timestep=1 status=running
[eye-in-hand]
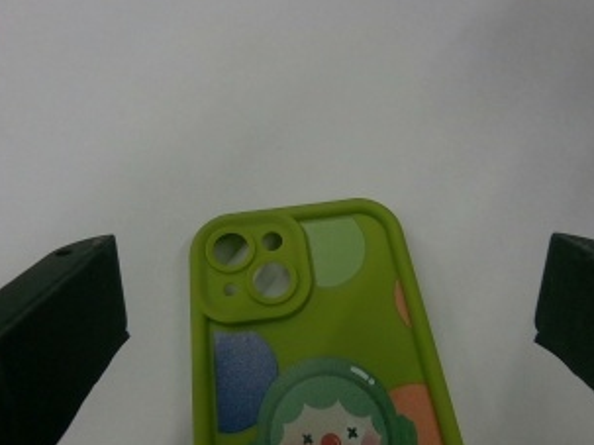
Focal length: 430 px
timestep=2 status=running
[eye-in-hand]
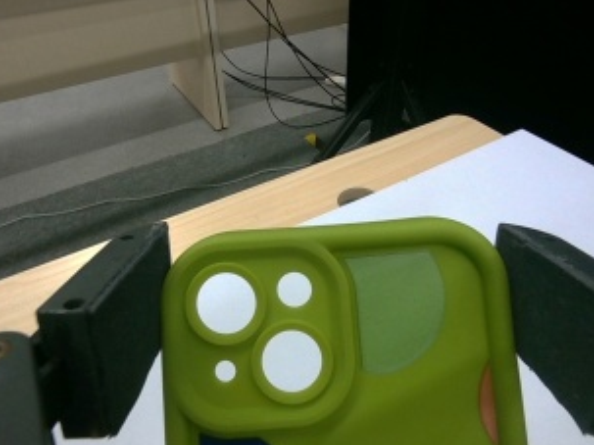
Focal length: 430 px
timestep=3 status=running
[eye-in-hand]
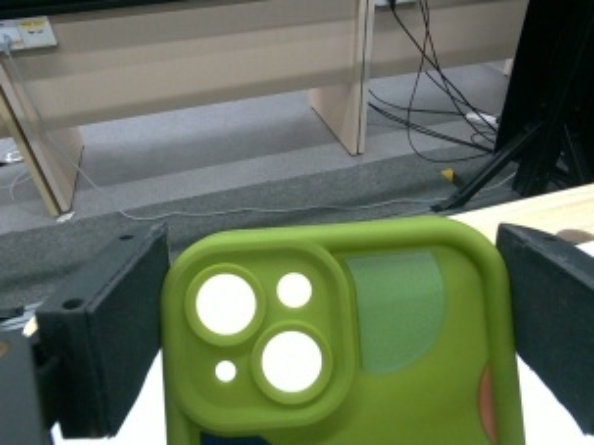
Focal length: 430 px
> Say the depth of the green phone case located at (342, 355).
8.8 cm.
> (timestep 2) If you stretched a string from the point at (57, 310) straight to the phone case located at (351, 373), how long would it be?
I get 5.3 cm.
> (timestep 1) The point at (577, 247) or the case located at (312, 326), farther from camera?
The case located at (312, 326) is the farther one.
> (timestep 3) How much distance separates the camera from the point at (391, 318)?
Roughly 9.1 cm.
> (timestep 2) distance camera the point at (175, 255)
The camera is 42.0 cm from the point at (175, 255).
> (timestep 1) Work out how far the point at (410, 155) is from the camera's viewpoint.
It's roughly 18.8 cm from the lens.
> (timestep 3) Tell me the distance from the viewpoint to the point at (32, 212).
Approximately 161.4 cm.
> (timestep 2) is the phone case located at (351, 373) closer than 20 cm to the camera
yes
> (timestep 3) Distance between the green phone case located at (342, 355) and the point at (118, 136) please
About 221.2 cm apart.
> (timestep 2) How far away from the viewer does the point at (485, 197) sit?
Close to 44.9 cm.
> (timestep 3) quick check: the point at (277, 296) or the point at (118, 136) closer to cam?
The point at (277, 296) is nearer the lens.
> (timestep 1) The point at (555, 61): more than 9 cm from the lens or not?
yes
